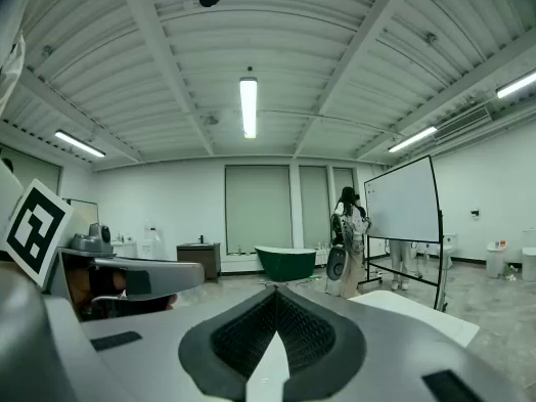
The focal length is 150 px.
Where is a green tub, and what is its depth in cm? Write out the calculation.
Pixel: (284, 261)
Opposite edges: (261, 263), (314, 266)
Size in pixels = sqrt((314 - 261)**2 + (266 - 263)**2) = 53 px
Real size ~ 133.6 cm
Depth = focal length * real size / size in pixels = 150 * 133.6 / 53 = 378.1 cm
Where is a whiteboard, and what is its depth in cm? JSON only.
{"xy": [402, 209], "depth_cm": 202.8}
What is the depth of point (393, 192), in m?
2.211
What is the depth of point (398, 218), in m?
2.096
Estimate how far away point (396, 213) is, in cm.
214.5
